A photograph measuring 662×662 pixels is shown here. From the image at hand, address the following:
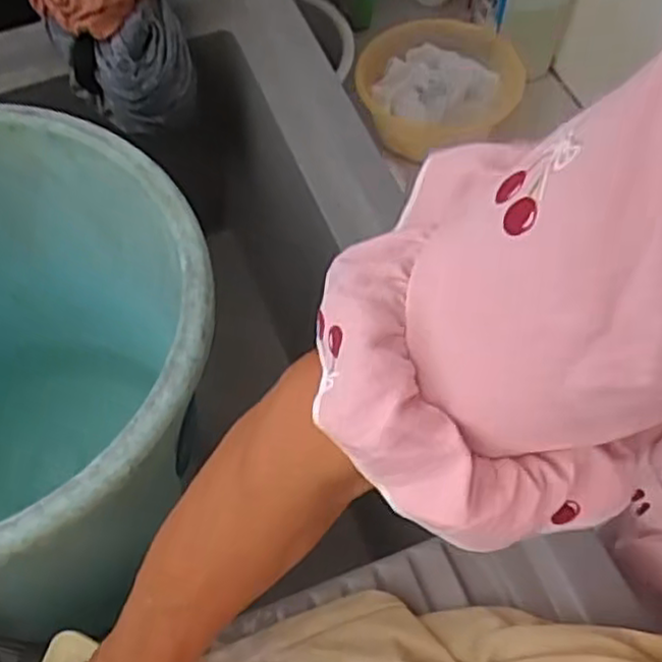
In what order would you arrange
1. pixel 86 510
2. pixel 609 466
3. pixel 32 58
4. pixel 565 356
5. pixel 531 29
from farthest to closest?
pixel 531 29 → pixel 32 58 → pixel 86 510 → pixel 609 466 → pixel 565 356

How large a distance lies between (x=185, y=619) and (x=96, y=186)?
13.80 inches

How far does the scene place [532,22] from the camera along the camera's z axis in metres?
1.35

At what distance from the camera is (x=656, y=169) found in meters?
0.18

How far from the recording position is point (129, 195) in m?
0.55

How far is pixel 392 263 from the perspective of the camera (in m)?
0.24

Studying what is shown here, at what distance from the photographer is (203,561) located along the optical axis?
0.969ft

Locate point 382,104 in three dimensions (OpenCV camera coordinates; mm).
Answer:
(81, -366, 1347)

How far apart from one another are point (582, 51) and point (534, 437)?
1.49m

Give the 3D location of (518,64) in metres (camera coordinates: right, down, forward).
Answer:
(0.316, -0.436, 1.398)

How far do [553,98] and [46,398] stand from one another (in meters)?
1.16

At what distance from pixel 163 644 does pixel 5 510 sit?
0.40 metres

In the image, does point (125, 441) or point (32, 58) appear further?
point (32, 58)

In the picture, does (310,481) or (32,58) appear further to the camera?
(32,58)

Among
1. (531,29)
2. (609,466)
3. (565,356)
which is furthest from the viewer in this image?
(531,29)

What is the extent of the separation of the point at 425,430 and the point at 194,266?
25.3 centimetres

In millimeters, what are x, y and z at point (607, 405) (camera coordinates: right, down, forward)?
(77, 22, 209)

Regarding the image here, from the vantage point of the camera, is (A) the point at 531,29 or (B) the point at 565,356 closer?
(B) the point at 565,356

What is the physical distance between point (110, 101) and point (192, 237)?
9.85 inches

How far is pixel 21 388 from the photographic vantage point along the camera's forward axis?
646 mm

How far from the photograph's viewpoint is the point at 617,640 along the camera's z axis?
0.36m

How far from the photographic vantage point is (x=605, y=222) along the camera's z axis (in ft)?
0.61

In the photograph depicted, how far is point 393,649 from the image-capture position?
1.271ft
